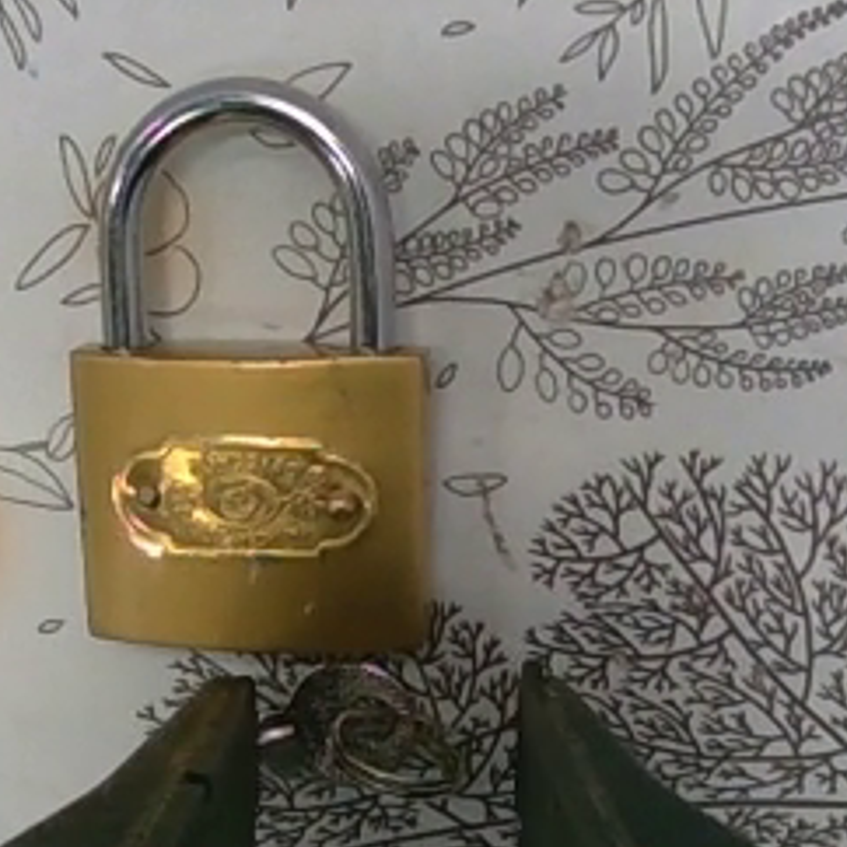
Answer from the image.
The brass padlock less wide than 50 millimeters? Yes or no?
Yes.

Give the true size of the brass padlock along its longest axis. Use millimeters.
58 millimeters.

